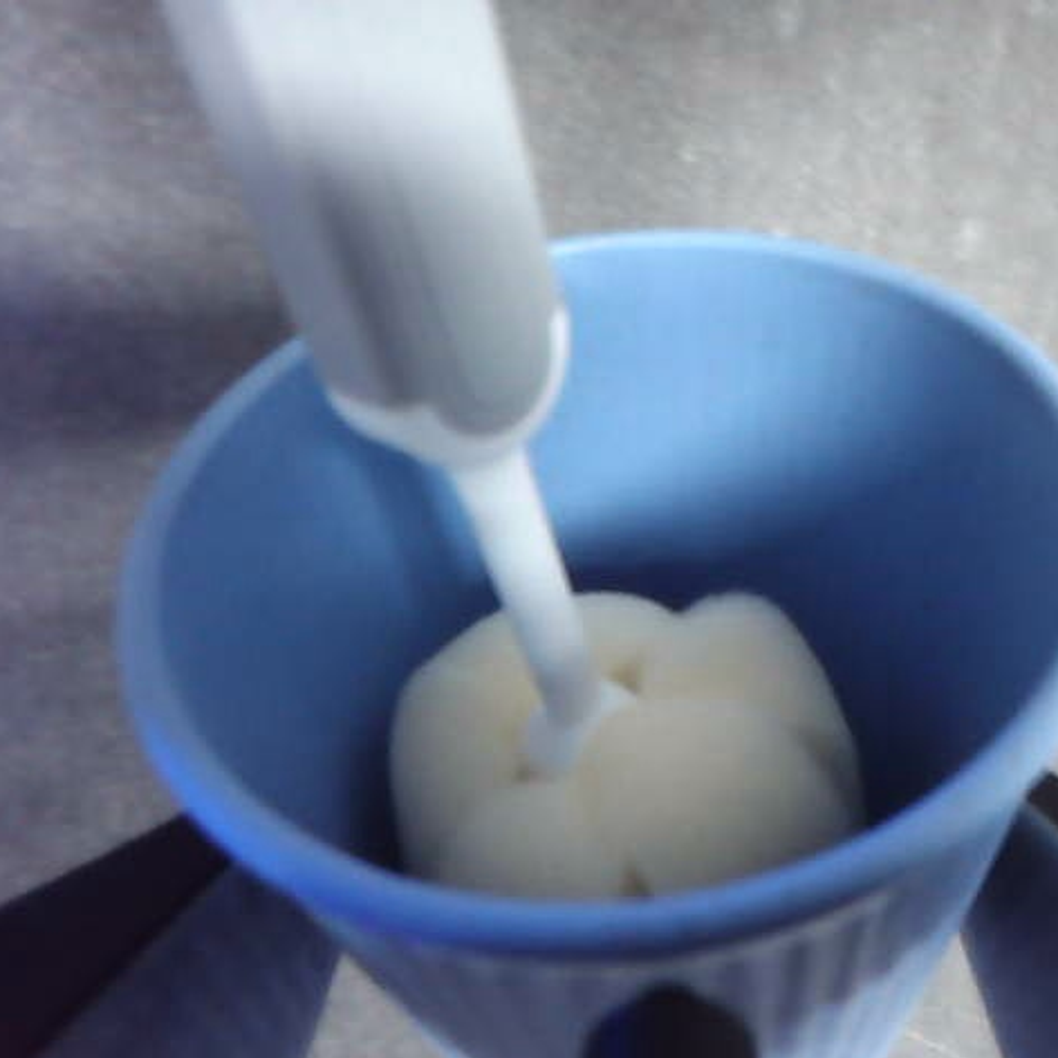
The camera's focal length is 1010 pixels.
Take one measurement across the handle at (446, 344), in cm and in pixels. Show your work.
Physical span ≈ 2.0 cm
Edges: (327, 396), (558, 297)
Apparent span = √((558 - 327)² + (396 - 297)²) = 251 px
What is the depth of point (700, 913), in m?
0.058
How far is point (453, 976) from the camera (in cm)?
6.4
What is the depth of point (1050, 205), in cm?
33.1
